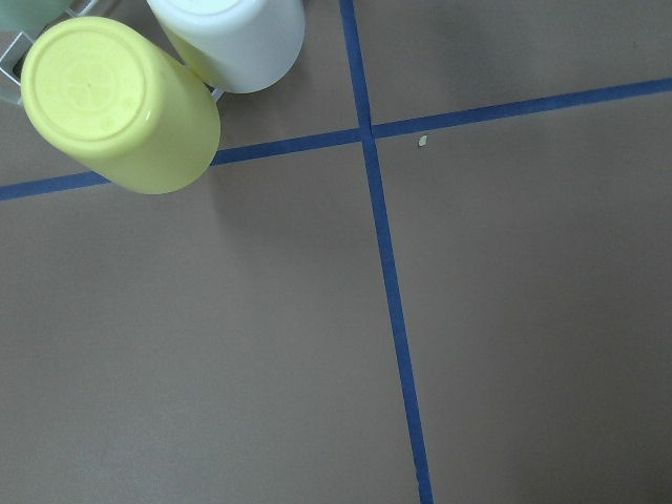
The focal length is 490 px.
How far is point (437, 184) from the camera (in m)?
0.36
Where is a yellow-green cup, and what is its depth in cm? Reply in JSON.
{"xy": [108, 99], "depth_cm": 19.5}
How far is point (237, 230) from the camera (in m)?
0.36
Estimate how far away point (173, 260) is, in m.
0.36
